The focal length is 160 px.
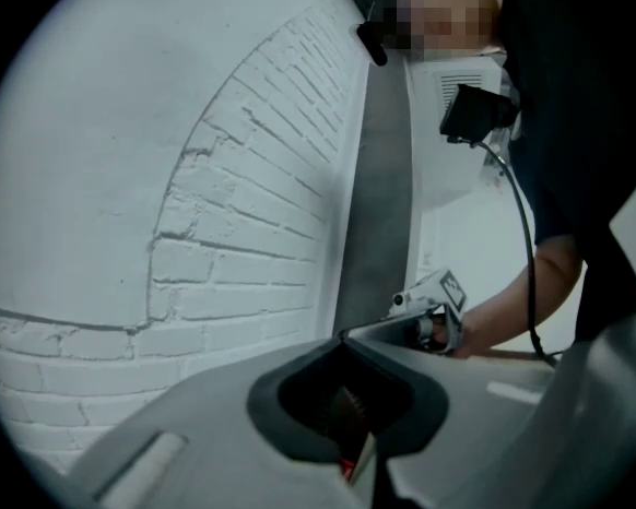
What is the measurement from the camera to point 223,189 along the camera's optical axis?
0.812 feet

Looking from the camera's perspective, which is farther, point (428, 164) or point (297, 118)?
point (428, 164)

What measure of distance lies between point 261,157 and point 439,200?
2902 mm

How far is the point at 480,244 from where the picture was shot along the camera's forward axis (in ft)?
5.80

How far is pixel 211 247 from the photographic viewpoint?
0.800ft

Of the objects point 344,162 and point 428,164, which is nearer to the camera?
point 344,162

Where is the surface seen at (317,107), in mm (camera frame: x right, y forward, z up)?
(-9, 388, 427)

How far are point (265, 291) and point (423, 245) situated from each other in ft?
8.86

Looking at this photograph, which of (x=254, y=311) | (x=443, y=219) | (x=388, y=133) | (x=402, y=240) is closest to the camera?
(x=254, y=311)

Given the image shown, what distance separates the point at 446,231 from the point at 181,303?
293.7 cm

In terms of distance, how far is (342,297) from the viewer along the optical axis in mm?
488

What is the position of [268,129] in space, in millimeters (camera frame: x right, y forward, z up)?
(-106, 291, 259)

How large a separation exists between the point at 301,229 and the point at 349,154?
1.156 ft

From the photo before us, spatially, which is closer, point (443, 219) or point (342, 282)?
point (342, 282)

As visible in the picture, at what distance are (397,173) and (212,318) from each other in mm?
581

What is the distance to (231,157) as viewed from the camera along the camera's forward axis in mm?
247

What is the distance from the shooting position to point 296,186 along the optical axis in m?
0.38

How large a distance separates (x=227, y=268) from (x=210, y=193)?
12.6cm

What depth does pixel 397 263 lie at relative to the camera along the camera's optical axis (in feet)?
1.32

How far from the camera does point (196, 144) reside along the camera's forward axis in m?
0.20

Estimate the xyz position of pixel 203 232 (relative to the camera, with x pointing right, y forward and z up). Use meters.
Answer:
(-0.179, 0.232, 0.035)

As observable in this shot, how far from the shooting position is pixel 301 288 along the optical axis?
42.2cm

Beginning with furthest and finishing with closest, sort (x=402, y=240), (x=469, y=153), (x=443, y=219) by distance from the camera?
(x=443, y=219) → (x=469, y=153) → (x=402, y=240)
